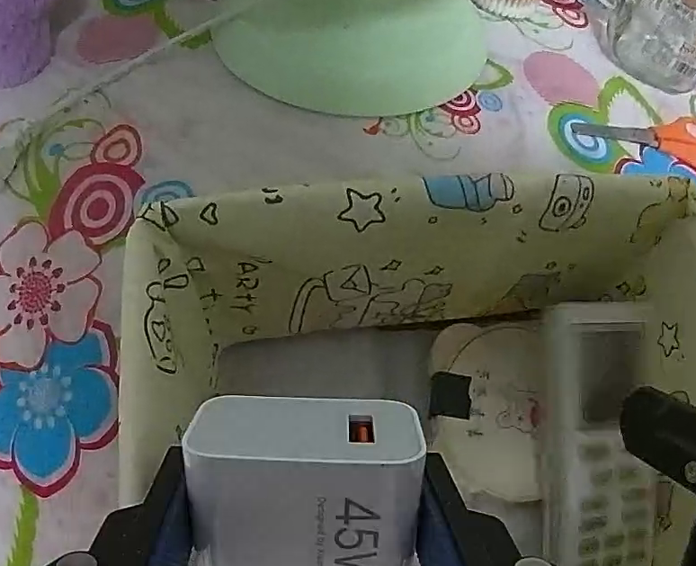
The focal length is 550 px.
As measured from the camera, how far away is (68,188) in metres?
0.257

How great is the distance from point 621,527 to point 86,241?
26.5 cm

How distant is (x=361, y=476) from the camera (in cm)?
9.6

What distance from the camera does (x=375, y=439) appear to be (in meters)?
0.102

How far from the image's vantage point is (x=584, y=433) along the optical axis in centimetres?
18.8

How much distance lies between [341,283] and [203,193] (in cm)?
11.9

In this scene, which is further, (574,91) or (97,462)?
(574,91)

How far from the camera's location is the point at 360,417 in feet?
0.357

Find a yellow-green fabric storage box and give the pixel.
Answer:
(340,250)

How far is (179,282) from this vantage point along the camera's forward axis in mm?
155

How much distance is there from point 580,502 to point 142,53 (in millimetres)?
332

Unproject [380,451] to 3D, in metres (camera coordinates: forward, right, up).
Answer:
(0.099, 0.006, -0.031)

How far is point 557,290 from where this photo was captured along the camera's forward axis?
21.0 centimetres

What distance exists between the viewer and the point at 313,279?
0.570 feet

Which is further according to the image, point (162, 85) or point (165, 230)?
point (162, 85)

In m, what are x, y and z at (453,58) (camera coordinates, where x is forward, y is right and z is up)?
(0.307, 0.065, 0.134)

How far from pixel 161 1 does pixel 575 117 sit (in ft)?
0.928
